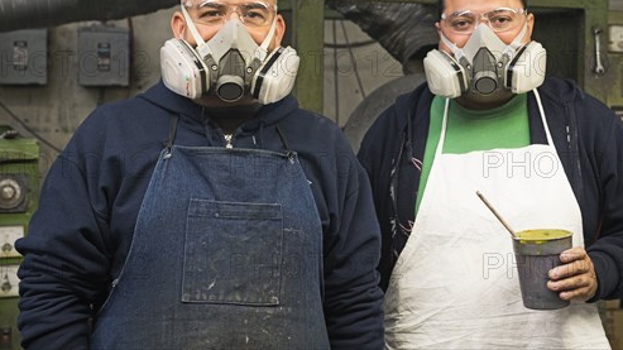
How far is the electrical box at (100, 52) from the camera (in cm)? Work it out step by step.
Endpoints: (103, 24), (103, 86)
Real span ≈ 27.4 cm
Span in the image = 86 - 24 = 62 px
Focal length ≈ 860 px
Distance from the camera = focal length × real span / span in the image = 860 × 27.4 / 62 = 380.1 cm
